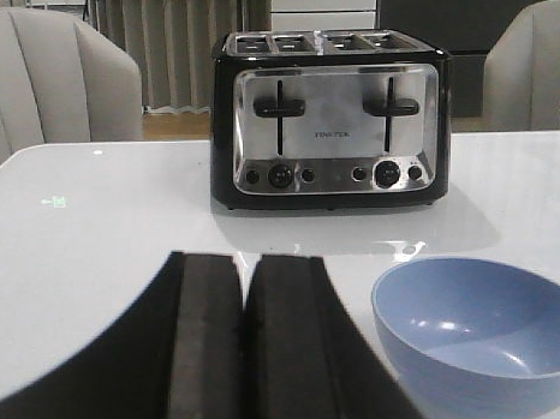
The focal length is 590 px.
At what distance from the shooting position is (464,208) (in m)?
0.673

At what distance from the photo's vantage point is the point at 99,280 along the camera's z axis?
0.525 m

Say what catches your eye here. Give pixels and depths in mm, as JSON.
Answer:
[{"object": "blue bowl", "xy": [484, 331], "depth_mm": 440}]

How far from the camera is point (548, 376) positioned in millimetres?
325

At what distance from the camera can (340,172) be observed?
637 mm

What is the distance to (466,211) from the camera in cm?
66.6

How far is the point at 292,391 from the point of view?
0.259ft

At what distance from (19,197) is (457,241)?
50.7cm

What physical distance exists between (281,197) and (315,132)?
0.258ft

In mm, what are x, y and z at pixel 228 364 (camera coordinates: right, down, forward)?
(-7, 22, 85)

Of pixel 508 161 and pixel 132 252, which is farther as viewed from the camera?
pixel 508 161

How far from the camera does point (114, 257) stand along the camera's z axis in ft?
1.849

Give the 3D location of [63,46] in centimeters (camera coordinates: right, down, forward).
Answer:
(-58.6, -44.1, 154.1)

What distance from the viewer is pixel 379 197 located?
645mm

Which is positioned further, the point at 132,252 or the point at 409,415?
the point at 132,252

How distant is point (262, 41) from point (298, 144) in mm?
184

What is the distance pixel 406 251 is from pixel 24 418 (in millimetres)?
534

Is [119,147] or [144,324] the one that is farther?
[119,147]
